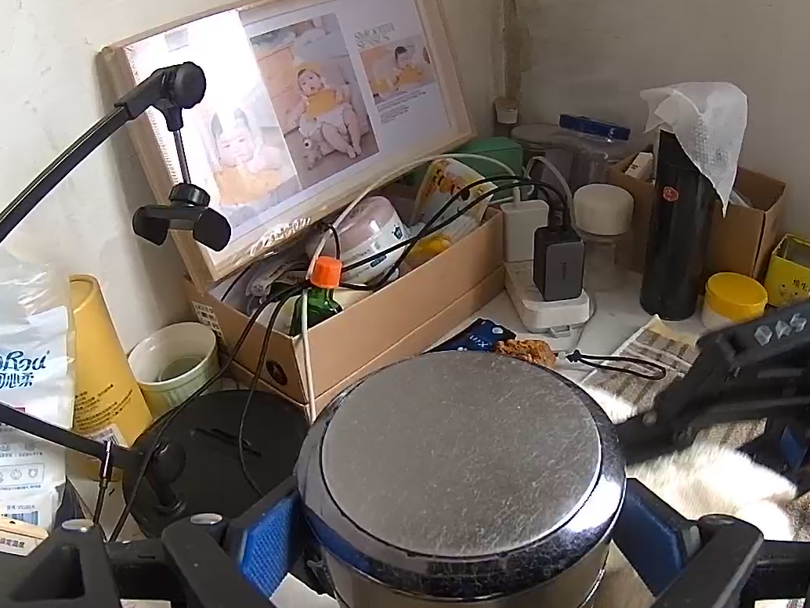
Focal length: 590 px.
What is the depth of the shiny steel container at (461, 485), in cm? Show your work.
Physical span ~ 6.4 cm
Edge pixels: (303, 501), (621, 501)
Span in pixels = 621 - 303 = 318 px
Depth = focal length * physical span / span in pixels = 590 * 6.4 / 318 = 11.9 cm
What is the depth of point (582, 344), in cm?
55.9
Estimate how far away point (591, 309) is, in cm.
60.2
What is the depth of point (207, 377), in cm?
48.7
